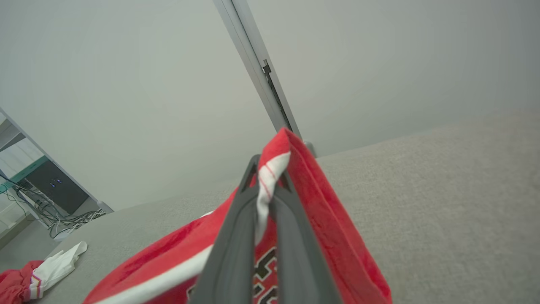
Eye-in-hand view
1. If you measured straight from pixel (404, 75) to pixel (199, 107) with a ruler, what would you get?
53.9 cm.
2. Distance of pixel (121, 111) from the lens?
65.8 cm.
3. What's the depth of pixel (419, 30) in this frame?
41.9 cm.
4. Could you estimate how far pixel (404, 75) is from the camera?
47.4 cm.
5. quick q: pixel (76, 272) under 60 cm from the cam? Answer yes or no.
Yes.
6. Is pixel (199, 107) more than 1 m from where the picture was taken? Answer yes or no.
No.
